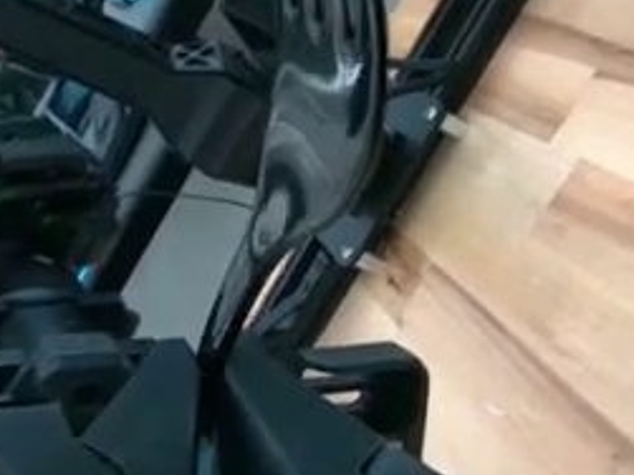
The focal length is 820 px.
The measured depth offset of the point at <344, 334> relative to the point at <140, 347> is 37.9 centimeters.
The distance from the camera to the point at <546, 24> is 53.6 centimeters.
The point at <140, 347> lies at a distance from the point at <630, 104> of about 32.6 centimeters.
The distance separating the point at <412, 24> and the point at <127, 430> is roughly 62.5 centimeters.
